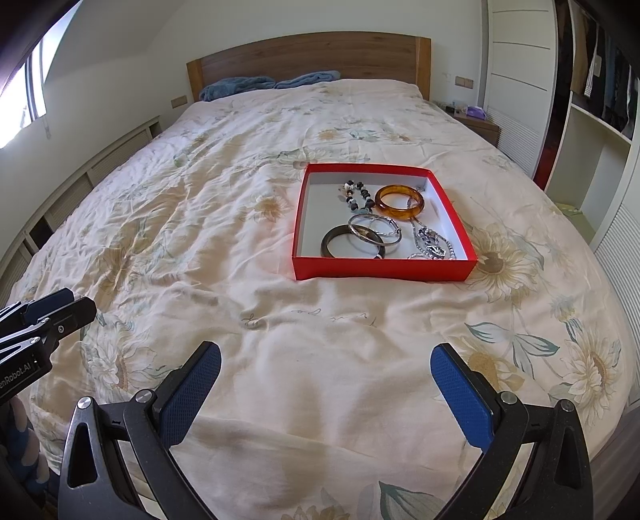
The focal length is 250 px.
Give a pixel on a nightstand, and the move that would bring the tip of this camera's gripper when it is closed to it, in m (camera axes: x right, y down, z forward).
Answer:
[476,123], offset (1.053, -1.089, 1.126)

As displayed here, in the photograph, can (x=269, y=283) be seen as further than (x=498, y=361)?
Yes

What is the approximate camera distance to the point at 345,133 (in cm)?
59.1

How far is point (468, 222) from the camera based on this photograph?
0.320 meters

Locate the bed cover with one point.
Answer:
[240, 240]

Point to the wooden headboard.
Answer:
[313,52]

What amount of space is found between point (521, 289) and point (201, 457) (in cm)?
37.6

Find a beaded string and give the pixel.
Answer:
(357, 195)

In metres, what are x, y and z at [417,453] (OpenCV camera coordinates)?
(0.067, 0.133, 0.137)

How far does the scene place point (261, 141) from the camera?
600mm

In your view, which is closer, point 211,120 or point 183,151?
point 183,151

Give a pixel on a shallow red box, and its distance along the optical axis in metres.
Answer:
(383, 269), 0.248 metres

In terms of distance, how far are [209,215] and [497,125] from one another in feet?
6.583

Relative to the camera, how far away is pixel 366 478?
12.7 cm

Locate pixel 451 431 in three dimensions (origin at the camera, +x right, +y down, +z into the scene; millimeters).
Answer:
(96, 122, 143)

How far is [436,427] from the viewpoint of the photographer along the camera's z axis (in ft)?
0.484

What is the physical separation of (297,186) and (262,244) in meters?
0.144

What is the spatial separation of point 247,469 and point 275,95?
151.6cm

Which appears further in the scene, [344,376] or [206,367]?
[344,376]

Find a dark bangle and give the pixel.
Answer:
(351, 241)

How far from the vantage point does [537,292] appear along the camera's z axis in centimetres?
22.3

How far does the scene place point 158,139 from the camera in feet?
3.361

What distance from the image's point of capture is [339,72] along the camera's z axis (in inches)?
52.29
